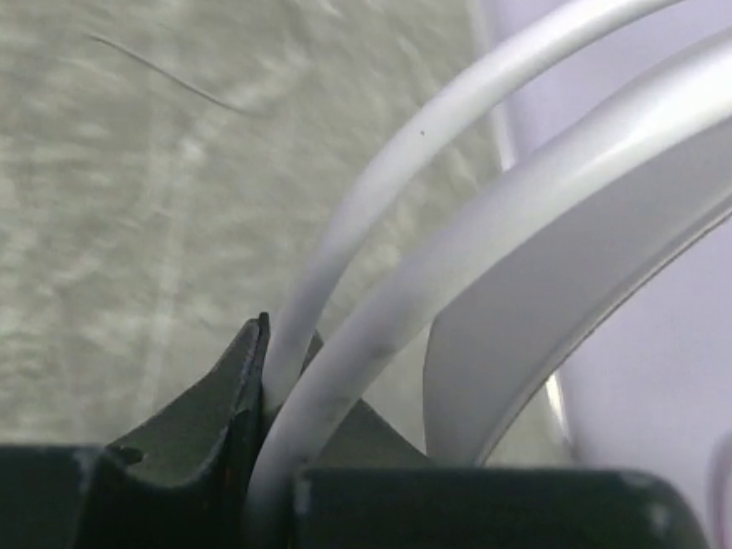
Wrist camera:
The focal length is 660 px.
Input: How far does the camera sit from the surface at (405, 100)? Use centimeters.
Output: approximately 64.7 cm
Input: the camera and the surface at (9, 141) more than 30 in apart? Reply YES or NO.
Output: NO
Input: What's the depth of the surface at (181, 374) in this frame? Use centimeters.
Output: approximately 46.5 cm
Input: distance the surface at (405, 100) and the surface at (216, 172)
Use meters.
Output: approximately 0.232 m
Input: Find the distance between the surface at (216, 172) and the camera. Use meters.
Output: approximately 0.501 m
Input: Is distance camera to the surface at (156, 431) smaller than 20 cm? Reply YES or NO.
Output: YES
